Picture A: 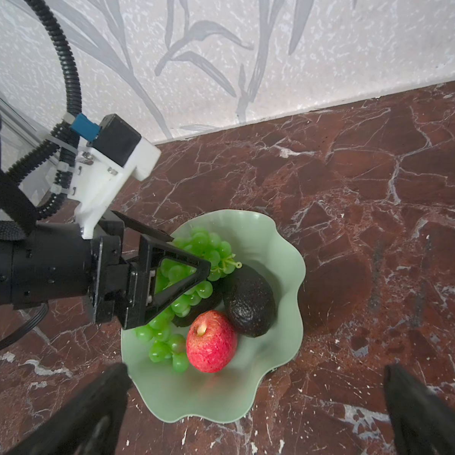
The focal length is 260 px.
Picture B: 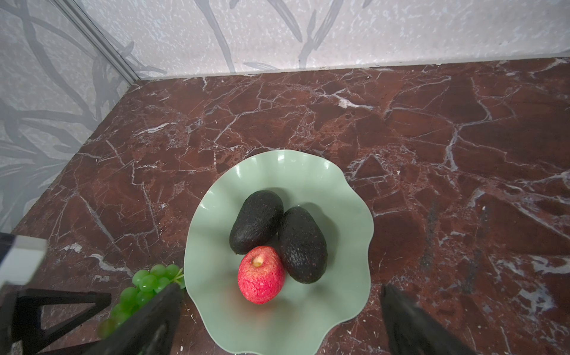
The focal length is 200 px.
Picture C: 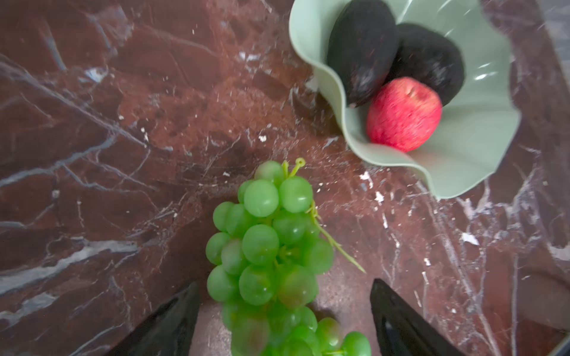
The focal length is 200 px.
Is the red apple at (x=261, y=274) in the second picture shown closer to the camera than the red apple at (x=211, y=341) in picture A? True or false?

true

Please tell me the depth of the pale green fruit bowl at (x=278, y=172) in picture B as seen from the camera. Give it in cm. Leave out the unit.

29.9

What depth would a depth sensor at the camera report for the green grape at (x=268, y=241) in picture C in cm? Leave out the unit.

10.0

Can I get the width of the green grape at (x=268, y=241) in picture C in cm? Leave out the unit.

1.8

